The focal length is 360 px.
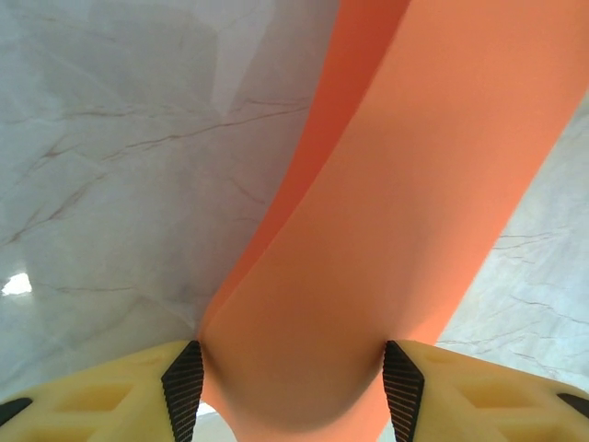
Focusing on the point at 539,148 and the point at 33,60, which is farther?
the point at 539,148

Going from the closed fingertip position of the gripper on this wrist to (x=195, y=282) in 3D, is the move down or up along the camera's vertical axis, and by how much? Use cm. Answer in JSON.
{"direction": "up", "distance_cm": 2.1}

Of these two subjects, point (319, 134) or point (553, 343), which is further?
point (553, 343)

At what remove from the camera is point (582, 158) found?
123 millimetres

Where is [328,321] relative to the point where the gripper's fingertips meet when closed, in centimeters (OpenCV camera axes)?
(1.0, -0.9, 0.4)

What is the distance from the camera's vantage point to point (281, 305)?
9.1cm

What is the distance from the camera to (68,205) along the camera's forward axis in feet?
0.234

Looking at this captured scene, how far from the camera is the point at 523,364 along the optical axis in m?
0.157

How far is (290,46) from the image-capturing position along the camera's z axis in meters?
0.076

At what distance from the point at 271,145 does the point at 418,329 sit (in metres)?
0.077

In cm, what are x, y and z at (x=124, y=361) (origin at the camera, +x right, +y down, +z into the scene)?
(-3.5, 3.0, 7.6)

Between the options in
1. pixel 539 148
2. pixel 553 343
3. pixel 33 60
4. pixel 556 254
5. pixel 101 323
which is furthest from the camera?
pixel 553 343

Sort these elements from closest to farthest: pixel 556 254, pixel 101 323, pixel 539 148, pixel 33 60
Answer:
pixel 33 60
pixel 101 323
pixel 539 148
pixel 556 254

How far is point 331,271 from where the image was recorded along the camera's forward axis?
92 mm

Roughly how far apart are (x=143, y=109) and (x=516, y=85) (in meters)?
0.094

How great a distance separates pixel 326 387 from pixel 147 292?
0.058 meters

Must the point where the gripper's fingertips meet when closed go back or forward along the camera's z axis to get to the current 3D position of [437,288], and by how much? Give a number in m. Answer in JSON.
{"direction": "forward", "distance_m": 0.020}

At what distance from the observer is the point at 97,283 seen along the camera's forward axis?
7.8 centimetres

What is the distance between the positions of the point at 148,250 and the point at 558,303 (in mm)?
163

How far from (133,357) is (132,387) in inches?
0.45

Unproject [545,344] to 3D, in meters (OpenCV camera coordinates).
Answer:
(0.114, 0.054, 0.159)

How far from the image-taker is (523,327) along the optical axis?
0.147 m

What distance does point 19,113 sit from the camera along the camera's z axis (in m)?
0.063

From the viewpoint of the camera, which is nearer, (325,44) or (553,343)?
(325,44)

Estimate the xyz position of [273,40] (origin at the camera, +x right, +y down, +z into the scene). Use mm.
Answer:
(-3, -37, 74)

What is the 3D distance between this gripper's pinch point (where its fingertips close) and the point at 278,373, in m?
0.009
